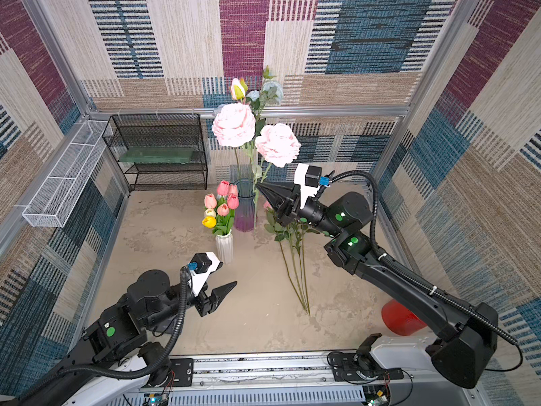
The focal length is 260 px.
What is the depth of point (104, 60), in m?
0.82
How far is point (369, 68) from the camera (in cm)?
86.4
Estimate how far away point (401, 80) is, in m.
0.90
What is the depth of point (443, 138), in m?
0.83
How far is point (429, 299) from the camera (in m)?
0.44
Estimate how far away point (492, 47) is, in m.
0.67
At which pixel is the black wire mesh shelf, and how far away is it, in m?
(155, 151), 1.103 m
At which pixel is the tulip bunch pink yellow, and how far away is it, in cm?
(219, 209), 73.3 cm
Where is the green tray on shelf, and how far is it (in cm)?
(144, 154), 99.4 cm
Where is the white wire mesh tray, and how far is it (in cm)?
(57, 198), 73.1 cm
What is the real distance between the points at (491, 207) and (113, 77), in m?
1.19
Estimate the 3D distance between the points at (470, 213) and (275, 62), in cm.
74.4
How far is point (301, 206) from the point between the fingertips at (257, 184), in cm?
10.9
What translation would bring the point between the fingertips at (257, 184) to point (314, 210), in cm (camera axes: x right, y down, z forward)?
11.8, 5.8, -2.6
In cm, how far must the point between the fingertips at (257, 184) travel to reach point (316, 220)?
15.1
